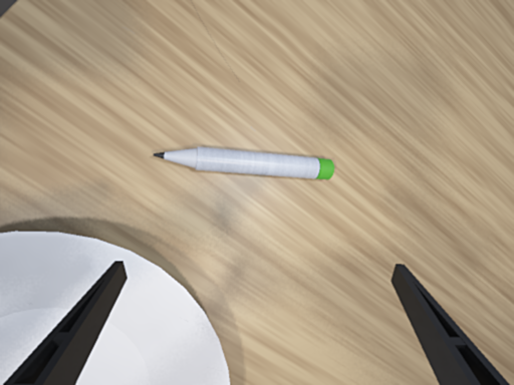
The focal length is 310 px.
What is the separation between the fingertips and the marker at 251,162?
The fingertips are 3.7in from the marker at 251,162.
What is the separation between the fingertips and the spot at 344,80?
The fingertips are 6.7in from the spot at 344,80.
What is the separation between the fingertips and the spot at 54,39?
The fingertips are 6.7in from the spot at 54,39.
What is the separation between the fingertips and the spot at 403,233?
The fingertips are 6.6in from the spot at 403,233.
